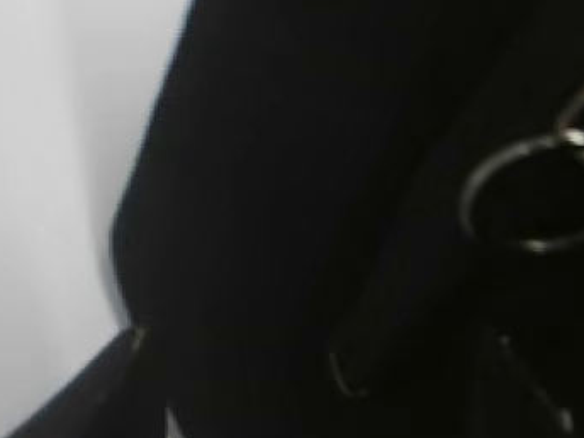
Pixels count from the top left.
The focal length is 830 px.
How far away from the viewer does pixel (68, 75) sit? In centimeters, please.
Roughly 22.4 centimeters.
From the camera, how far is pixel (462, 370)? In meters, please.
Maybe 0.131 meters.
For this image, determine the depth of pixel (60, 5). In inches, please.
Its depth is about 9.2 inches.
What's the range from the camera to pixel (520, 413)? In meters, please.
I'd estimate 0.097 meters.
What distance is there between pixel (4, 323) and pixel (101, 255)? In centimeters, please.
Straight line: 2.7 centimeters.
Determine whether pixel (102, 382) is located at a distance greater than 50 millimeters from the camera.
Yep
